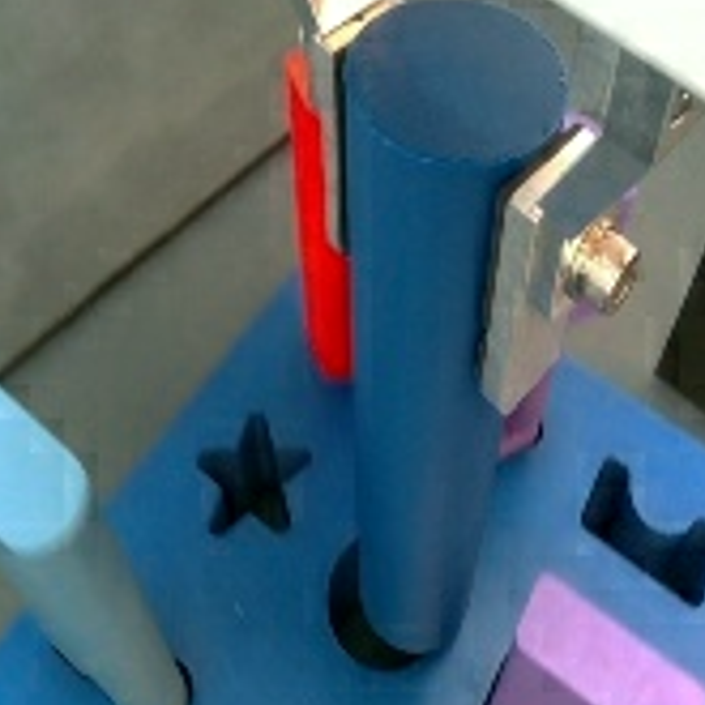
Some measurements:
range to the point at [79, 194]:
37.6 centimetres
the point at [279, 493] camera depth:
28.1 centimetres
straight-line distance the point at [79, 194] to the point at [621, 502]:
30.1 centimetres
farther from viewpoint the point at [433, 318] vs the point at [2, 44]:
The point at [2, 44]
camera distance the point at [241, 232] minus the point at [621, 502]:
13.9 centimetres
